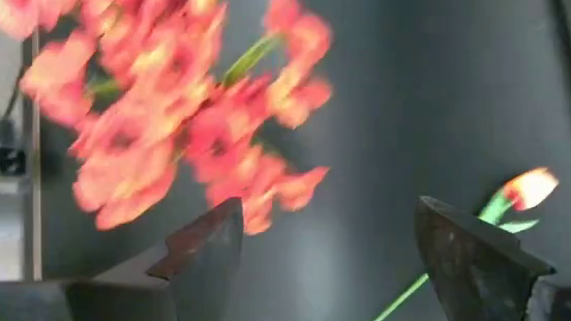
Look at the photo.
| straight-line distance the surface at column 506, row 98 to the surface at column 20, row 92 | 26 inches |
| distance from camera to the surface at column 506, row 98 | 16 inches |
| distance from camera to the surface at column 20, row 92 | 20 inches |
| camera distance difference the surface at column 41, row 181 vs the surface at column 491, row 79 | 3 inches |
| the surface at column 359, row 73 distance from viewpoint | 17 inches |
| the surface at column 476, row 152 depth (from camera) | 16 inches |
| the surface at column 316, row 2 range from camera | 18 inches |
